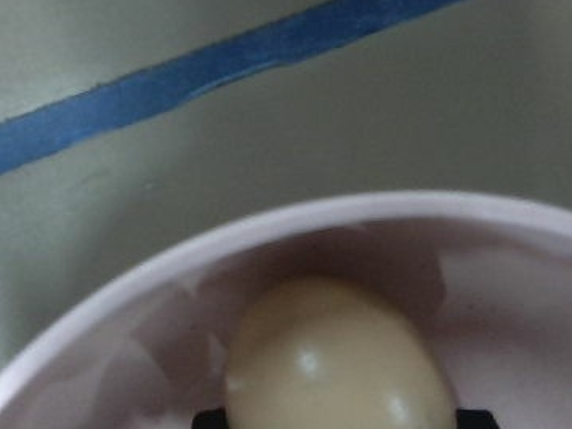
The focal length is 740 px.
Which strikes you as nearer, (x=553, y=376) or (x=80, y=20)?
(x=80, y=20)

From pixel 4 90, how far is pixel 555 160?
0.123 meters

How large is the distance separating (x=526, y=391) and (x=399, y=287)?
40 millimetres

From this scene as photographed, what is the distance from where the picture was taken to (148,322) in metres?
0.158

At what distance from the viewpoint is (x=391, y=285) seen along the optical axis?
16.5 cm

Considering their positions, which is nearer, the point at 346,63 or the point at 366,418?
the point at 366,418

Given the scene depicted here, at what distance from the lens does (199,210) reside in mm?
163

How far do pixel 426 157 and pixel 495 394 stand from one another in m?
0.057

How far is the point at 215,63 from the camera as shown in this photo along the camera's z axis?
0.519 feet

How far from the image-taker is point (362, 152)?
16.6 centimetres

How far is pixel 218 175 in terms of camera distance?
16.2cm

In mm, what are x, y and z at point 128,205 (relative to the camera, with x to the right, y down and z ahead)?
(-34, -2, 160)

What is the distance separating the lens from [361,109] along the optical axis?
164 mm

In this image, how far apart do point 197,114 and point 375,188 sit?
0.043 meters

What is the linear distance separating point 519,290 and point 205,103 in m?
0.082

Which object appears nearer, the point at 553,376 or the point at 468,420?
the point at 468,420

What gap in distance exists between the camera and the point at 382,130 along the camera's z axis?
166 mm

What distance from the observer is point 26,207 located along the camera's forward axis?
6.19 inches

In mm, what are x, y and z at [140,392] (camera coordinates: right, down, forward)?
(-31, 38, 160)

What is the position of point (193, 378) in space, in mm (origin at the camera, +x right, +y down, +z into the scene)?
(-20, 36, 162)

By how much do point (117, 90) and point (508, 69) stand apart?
87 millimetres
